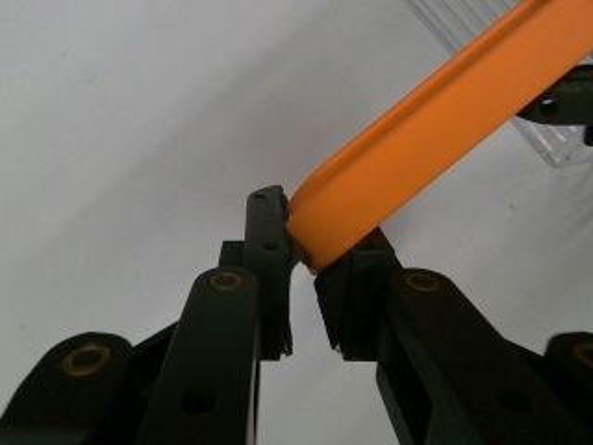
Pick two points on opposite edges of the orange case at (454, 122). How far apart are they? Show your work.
Actual span ≈ 1.7 cm
Edge pixels: (423, 84), (472, 145)
Span in the image = √((472 - 423)² + (145 - 84)²) = 78 px
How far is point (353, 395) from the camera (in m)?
0.250
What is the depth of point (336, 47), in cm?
25.2
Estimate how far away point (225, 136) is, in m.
0.247
